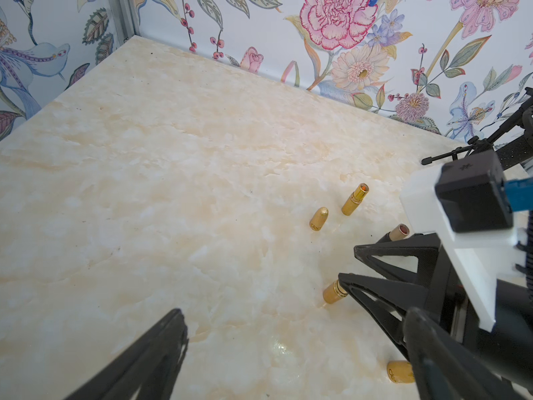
gripper has to go right for the gold glitter lipstick tube seen at 319,217? Return a boolean.
true
What's the distance from my viewpoint to the gold glitter lipstick tube seen at 319,217, in mm?
about 315 millimeters
Am I to the right of the glittery gold lipstick tube seen at 355,199, meaning I should slide left? Return a boolean.
false
